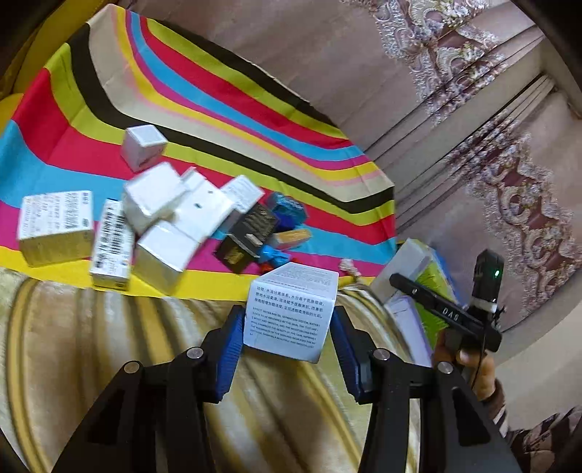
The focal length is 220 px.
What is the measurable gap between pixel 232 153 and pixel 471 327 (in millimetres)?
445

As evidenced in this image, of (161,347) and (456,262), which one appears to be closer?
(161,347)

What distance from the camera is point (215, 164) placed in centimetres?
32.2

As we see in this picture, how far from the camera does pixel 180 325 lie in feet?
0.383

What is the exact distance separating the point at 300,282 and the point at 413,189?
124.1 cm

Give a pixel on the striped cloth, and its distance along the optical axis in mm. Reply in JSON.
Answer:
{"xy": [218, 95], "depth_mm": 464}

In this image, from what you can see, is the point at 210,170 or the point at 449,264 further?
the point at 449,264

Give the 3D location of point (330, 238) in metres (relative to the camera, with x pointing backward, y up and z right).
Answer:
(-0.441, 0.022, 0.086)

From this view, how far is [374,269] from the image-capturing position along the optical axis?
0.523 m

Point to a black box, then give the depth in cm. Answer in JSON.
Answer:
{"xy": [249, 237], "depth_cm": 22.5}

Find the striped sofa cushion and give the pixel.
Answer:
[109,349]

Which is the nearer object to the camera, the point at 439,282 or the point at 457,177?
the point at 439,282

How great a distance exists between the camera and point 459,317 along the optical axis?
17.5 cm

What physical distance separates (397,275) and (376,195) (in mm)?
461

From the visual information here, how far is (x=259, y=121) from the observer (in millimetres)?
570

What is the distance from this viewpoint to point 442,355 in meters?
0.205

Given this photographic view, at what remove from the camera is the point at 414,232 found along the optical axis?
1.102 m

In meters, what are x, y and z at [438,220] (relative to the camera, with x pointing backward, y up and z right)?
(-1.011, 0.158, 0.818)

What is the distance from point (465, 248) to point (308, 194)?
108.0 cm

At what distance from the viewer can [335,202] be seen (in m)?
0.600
